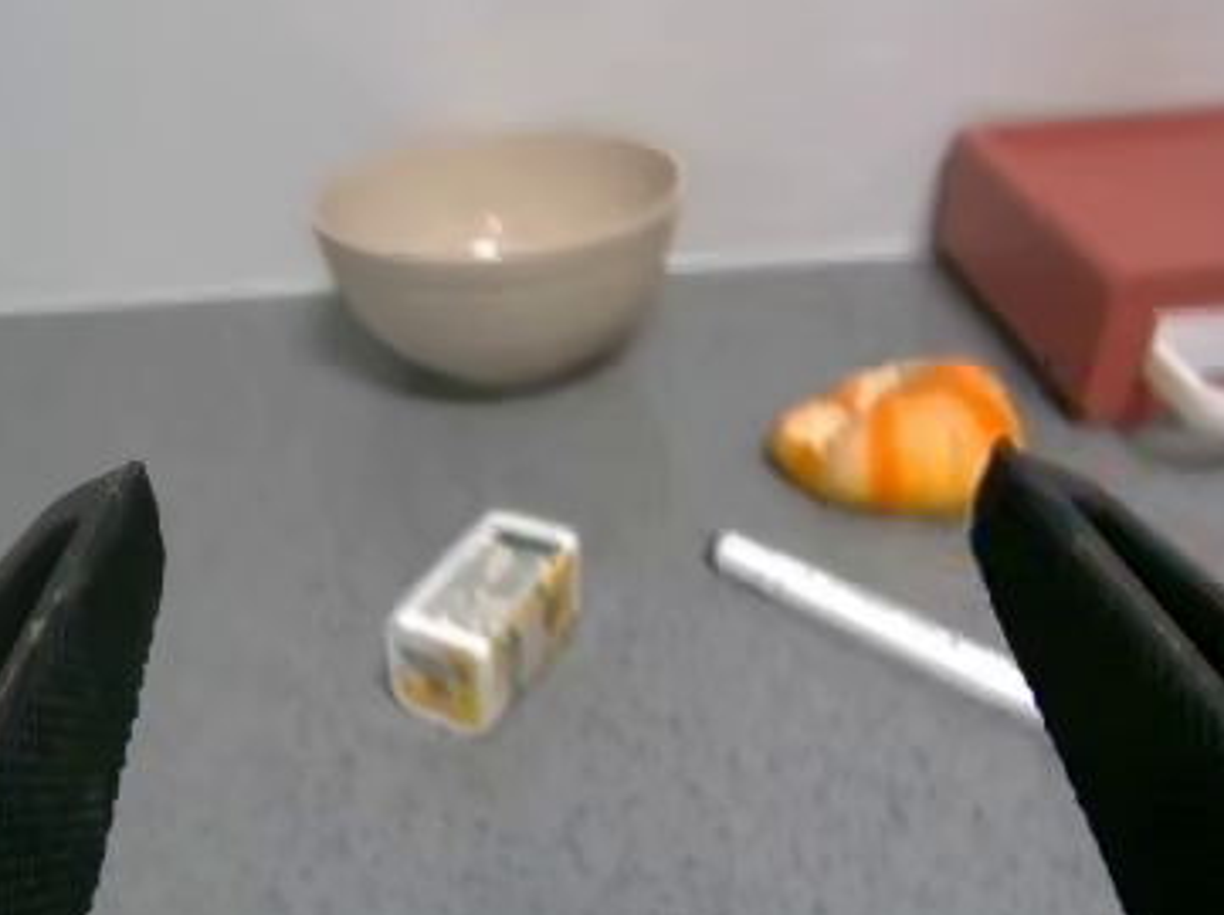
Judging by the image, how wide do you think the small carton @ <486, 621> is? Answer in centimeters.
5.4 cm
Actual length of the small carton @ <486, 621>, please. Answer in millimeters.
90 mm
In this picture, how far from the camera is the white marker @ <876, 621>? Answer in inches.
16.0 in
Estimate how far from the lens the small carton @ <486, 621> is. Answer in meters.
0.381 m
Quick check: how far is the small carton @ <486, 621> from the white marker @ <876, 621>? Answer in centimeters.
14.8 cm
